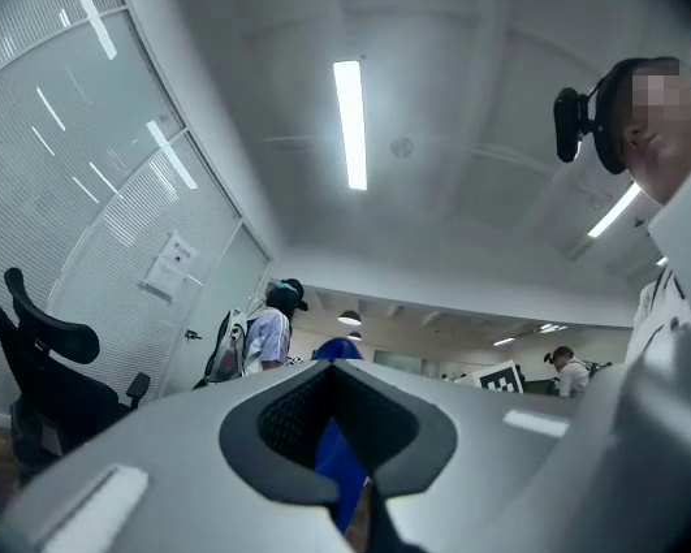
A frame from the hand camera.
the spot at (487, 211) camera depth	9 ft.
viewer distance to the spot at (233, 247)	7 ft.
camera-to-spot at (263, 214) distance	8 ft.
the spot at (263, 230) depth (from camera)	8 ft.
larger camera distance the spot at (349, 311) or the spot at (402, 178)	The spot at (349, 311).
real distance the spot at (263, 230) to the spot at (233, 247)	2 ft.
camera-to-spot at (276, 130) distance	6 ft.
